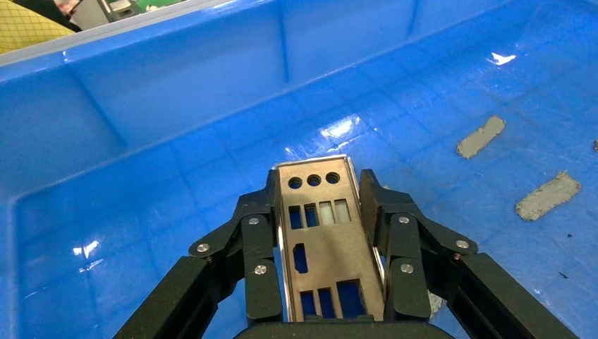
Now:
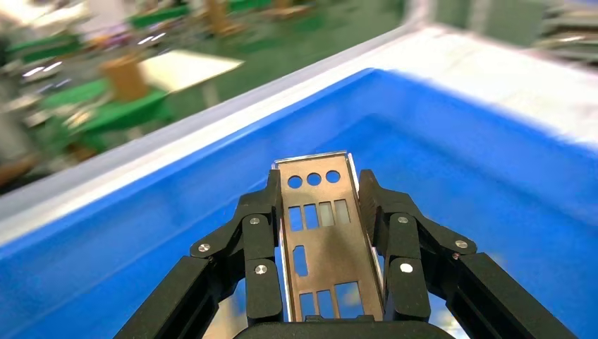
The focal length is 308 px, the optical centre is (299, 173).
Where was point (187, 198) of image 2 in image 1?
[296, 45]
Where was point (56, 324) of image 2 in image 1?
[138, 170]
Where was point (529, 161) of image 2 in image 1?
out of view
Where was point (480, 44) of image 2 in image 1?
out of view
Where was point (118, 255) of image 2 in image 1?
[207, 104]
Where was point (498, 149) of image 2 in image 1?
out of view
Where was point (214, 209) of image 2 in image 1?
[323, 75]
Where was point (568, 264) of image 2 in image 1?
out of view
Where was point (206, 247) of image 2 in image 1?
on the gripper
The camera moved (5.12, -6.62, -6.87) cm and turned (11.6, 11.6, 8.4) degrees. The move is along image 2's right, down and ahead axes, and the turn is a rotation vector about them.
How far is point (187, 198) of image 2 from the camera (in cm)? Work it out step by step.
In image 1: (296, 45)
Lens distortion: small
Corrected for the turn = (296, 45) rotated by (-11.6, -11.6, -8.4) degrees = (221, 117)
Shift in y = 117 - 198 = -81 px
Pixels from centre = 117 - 173 = -56 px
Depth = (focal length × move down - pixels from centre × move ahead) / shift = (308 × (-6.62) - (-56) × (-6.87)) / (-81) = (-2038.96 - 384.72) / (-81) = -2423.68 / (-81) = 29.9 cm
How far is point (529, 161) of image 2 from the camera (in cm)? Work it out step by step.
In image 1: out of view, so can't triangulate
Depth by eye ≈ 33.9 cm
